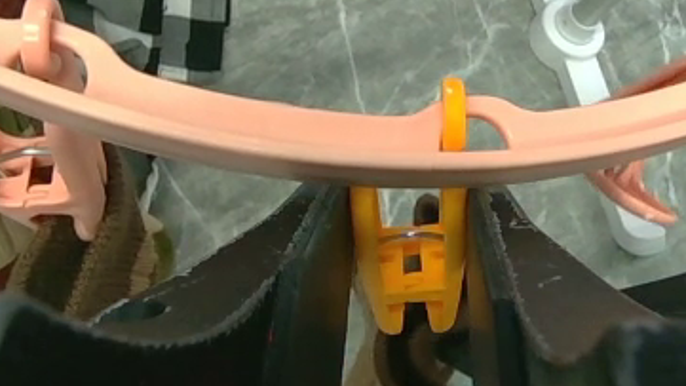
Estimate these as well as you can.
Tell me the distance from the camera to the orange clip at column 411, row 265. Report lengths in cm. Estimated at 14.0 cm.
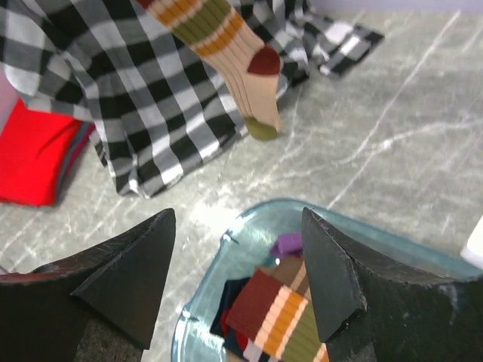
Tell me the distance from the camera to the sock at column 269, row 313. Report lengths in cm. Estimated at 33.1 cm.
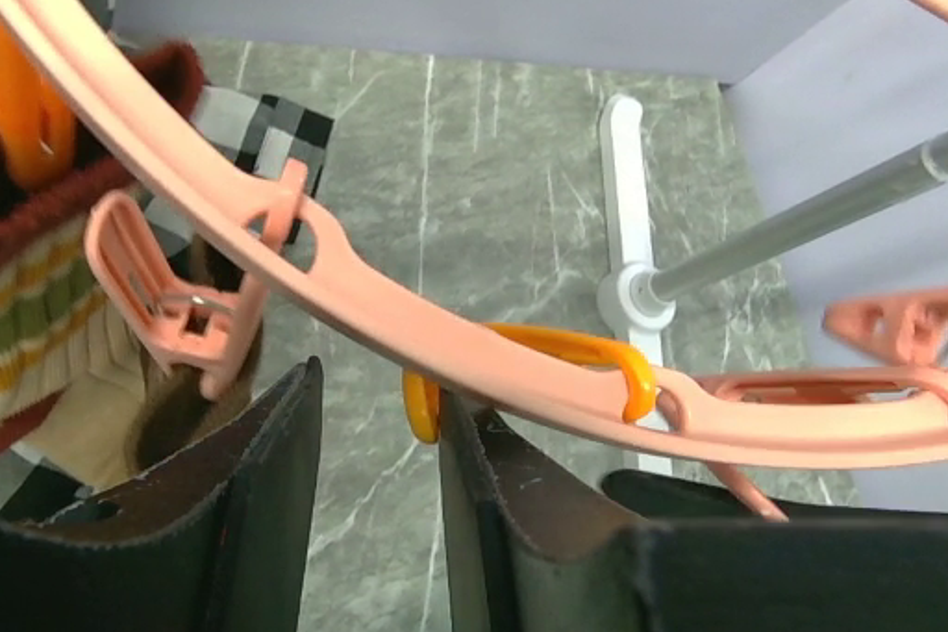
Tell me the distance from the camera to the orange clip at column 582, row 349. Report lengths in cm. Estimated at 12.4 cm.
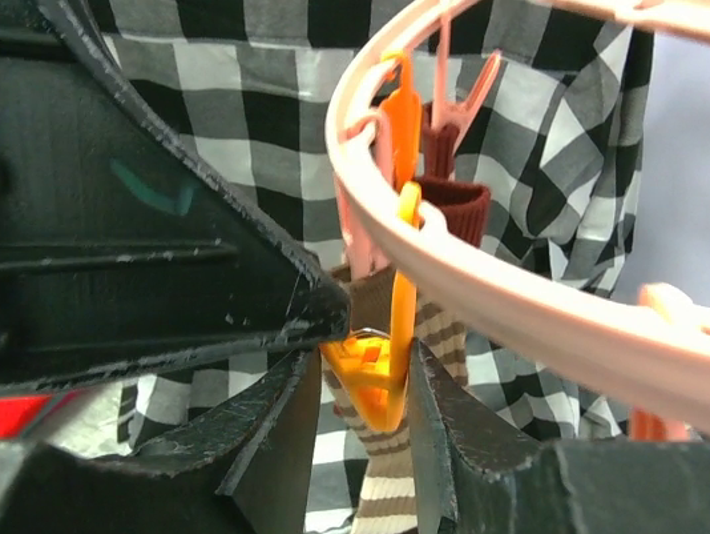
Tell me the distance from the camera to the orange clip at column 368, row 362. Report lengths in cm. Estimated at 15.0 cm.
